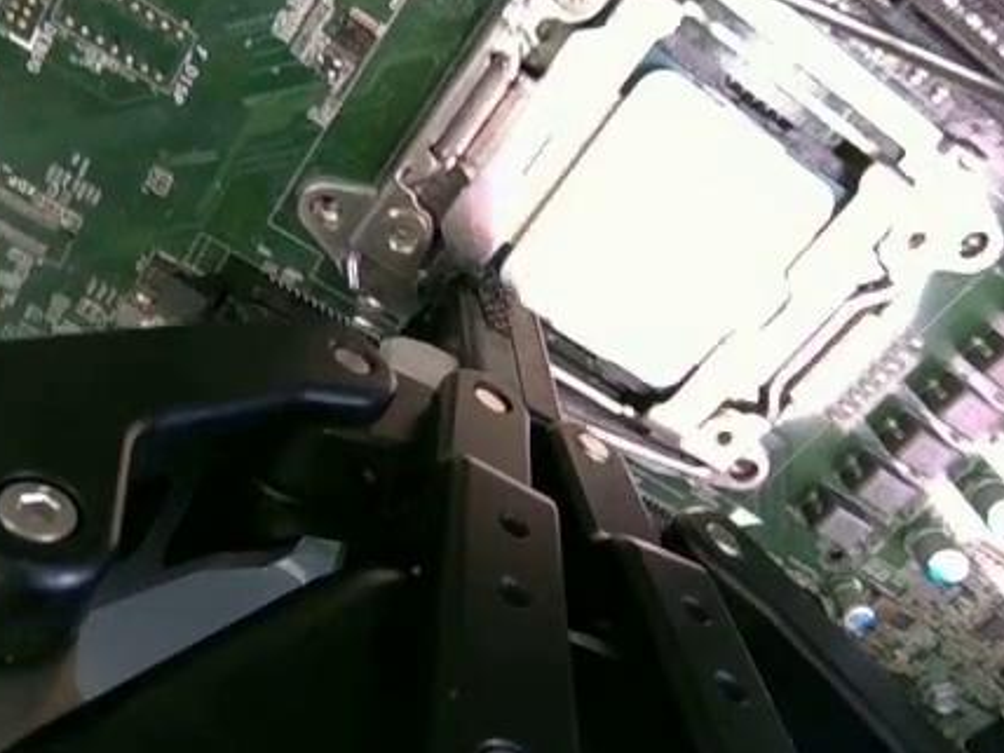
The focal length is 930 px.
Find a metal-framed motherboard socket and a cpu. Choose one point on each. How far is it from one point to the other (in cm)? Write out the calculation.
Metal-framed motherboard socket: pixel (477, 120), depth ≈ 14.3 cm
Cpu: pixel (665, 200), depth ≈ 14.7 cm
Offset across the image ≈ 3.2 cm
Depth offset = 14.7 - 14.3 = 0.4 cm
Straight-line distance = sqrt(offset across the image^2 + depth offset^2) = sqrt(3.2^2 + 0.4^2) = 3.2 cm
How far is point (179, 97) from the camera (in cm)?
14.9
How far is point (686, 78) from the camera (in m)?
0.139
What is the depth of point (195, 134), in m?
0.152
